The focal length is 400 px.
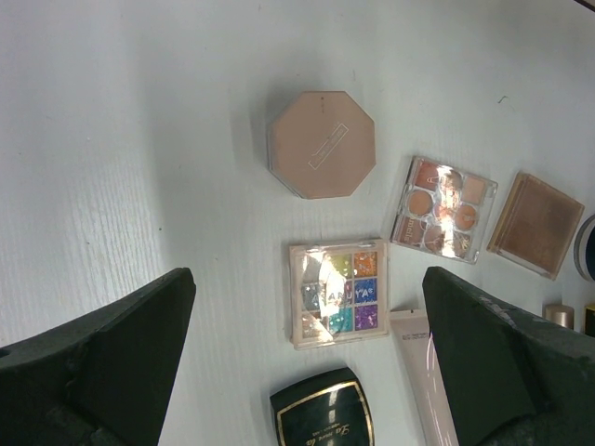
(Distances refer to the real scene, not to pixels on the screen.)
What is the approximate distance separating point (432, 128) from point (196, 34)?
17.1 centimetres

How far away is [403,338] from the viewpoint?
0.291 meters

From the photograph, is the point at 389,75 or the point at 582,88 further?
the point at 582,88

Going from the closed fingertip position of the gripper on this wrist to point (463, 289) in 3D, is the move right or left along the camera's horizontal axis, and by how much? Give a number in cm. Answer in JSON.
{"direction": "right", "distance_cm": 4.3}

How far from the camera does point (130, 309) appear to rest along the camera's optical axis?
3.97 inches

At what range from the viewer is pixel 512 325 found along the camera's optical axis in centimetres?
8.6

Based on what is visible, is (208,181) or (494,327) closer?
(494,327)

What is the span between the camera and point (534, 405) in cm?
7.4

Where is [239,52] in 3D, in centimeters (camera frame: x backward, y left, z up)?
(-25.0, 3.6, 10.6)

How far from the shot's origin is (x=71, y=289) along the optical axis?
9.47 inches

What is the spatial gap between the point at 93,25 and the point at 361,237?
0.683 feet

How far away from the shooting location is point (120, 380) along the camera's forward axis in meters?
0.093

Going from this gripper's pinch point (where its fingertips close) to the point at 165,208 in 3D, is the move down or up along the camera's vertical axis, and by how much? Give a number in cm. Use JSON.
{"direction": "up", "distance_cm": 2.8}

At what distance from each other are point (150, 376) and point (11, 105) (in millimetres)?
194

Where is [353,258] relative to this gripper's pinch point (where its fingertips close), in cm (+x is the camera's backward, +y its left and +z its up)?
(-12.8, -3.5, -0.6)

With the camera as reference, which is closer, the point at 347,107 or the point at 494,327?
the point at 494,327

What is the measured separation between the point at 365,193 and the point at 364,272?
2.18 inches

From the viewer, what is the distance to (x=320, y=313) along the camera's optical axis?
0.904ft

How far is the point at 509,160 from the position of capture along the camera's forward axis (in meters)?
0.308

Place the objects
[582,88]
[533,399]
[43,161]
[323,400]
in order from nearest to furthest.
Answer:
[533,399] → [43,161] → [323,400] → [582,88]

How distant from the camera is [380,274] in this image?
284mm

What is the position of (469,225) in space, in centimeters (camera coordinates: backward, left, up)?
(-29.8, -13.0, -0.2)

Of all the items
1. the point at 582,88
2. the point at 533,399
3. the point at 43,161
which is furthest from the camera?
the point at 582,88

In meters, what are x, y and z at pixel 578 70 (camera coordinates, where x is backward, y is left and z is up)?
(-0.315, -0.229, 0.125)

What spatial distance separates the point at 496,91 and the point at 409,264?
0.485 ft

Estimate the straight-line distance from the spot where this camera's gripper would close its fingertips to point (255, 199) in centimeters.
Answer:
12.2

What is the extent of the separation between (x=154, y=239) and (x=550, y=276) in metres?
0.306
